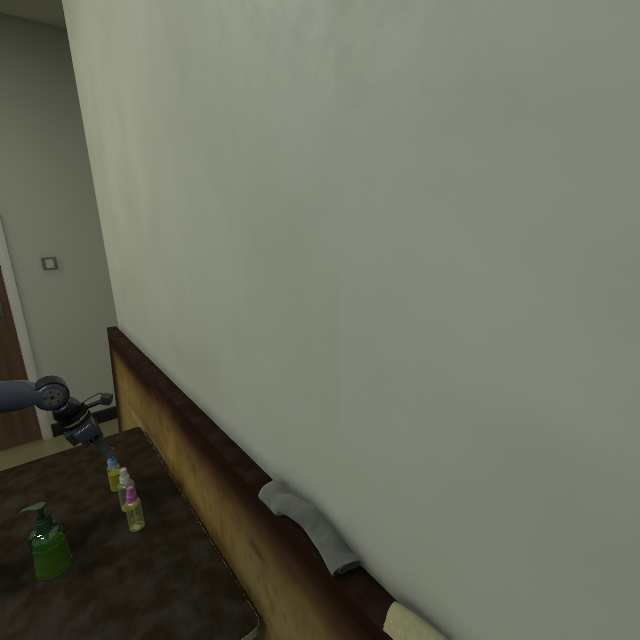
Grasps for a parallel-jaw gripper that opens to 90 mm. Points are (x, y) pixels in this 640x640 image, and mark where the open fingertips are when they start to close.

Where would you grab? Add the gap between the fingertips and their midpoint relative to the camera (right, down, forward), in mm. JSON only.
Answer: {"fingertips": [[32, 527], [56, 512]], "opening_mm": 44, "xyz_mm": [-565, 410, 759]}

